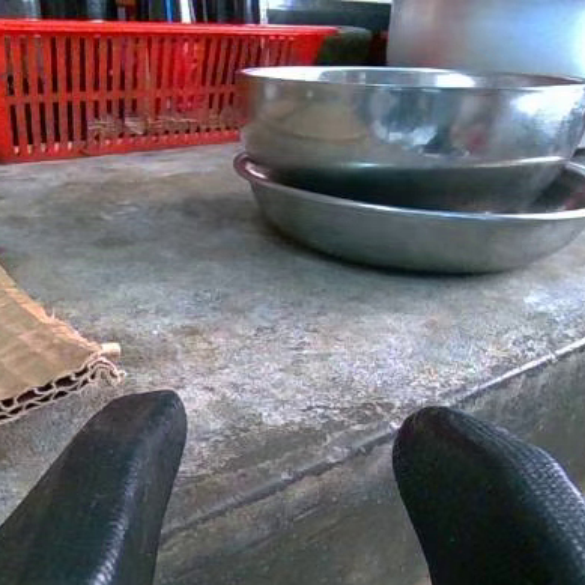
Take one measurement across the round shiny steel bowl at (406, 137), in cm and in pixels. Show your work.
Physical size ≈ 13.2 cm
Edge pixels: (242, 128), (574, 147)
Size in pixels = √((574 − 242)² + (147 − 128)²) = 333 px
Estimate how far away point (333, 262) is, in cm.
25.4
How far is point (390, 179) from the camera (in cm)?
22.6
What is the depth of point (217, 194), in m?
0.35
